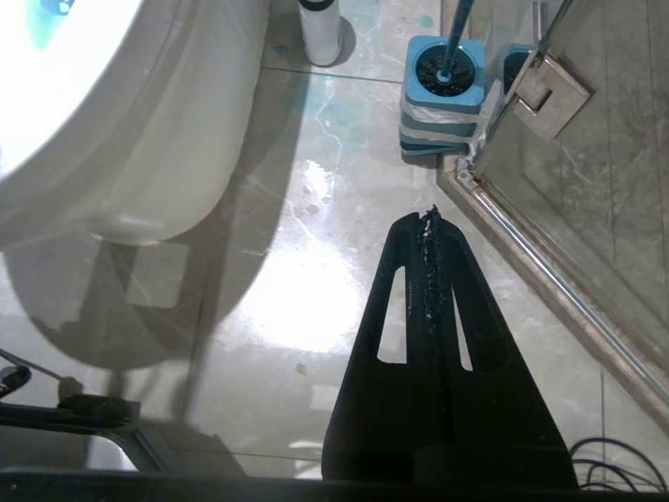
Prompt: does the camera sit more than 48 cm from the surface at (x=178, y=370)
Response: Yes

Prompt: Point to a white bottle, then give the depth in centimetres.
Response: (x=320, y=29), 68.3 cm

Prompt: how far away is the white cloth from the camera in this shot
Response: No white cloth in this image

